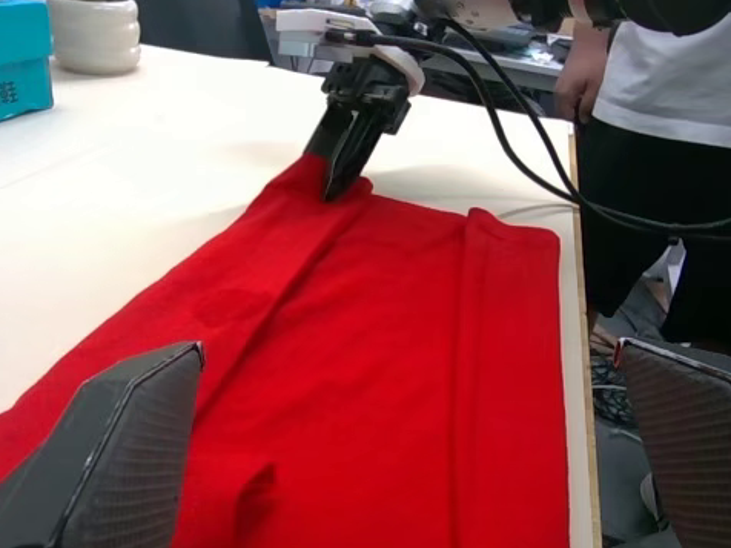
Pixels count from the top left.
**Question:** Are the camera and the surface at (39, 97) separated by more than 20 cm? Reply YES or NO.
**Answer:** YES.

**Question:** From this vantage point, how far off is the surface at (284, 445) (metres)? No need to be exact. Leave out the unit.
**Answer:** 0.23

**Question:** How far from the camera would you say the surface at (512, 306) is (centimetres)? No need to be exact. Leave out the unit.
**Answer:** 35

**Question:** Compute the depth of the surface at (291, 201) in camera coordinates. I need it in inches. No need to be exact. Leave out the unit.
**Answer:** 17

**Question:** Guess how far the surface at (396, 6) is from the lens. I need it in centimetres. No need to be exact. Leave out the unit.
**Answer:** 44

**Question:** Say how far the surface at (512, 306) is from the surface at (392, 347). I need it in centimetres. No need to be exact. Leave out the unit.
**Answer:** 9

